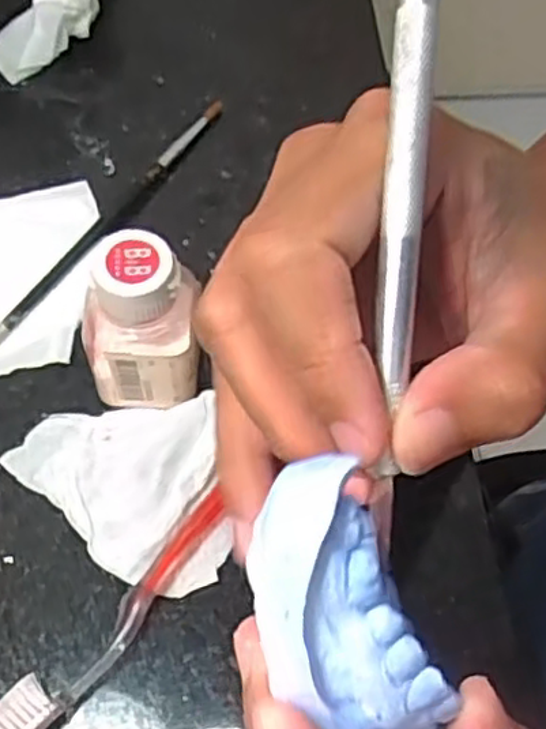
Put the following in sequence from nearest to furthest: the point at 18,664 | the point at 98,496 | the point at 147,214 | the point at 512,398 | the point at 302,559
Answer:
the point at 302,559, the point at 512,398, the point at 18,664, the point at 98,496, the point at 147,214

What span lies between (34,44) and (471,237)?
1.048 feet

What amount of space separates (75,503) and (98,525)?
15mm

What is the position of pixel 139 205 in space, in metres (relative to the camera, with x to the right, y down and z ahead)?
(-0.063, -0.073, 0.406)

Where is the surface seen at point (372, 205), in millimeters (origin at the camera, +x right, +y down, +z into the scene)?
(19, -30, 169)

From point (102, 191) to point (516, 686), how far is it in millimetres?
302

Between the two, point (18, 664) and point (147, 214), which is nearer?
point (18, 664)

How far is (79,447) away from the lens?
33.0 cm

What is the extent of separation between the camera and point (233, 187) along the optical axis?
16.44 inches

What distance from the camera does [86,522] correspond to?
0.316m

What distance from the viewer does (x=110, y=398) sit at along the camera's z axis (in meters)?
0.339

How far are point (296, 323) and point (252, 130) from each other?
0.299 meters

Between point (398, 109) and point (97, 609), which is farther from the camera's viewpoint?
point (97, 609)

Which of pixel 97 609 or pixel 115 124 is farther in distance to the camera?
pixel 115 124

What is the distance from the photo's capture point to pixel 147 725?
27.7 cm

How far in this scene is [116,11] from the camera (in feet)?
1.539

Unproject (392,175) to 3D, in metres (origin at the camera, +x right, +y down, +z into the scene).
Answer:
(0.023, -0.036, 0.169)

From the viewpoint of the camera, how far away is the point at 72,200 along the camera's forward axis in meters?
0.406

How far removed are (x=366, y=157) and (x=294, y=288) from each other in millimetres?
32

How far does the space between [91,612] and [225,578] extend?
0.052m

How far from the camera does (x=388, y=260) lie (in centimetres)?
16.9

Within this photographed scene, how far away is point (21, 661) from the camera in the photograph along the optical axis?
0.286m

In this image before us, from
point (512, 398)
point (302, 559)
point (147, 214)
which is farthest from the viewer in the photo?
point (147, 214)
